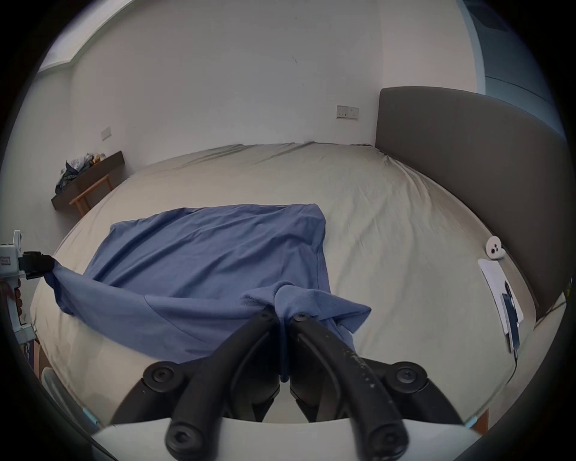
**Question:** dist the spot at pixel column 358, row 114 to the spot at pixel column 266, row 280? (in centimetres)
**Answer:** around 135.5 centimetres

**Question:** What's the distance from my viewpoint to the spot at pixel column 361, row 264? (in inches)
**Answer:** around 11.4 inches

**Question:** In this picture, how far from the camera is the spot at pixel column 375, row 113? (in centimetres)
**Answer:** around 100.5 centimetres

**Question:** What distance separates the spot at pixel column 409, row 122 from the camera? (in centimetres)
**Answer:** around 68.8 centimetres

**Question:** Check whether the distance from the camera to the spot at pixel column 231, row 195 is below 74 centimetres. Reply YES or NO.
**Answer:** YES

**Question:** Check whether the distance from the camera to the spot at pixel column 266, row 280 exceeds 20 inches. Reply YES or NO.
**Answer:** NO

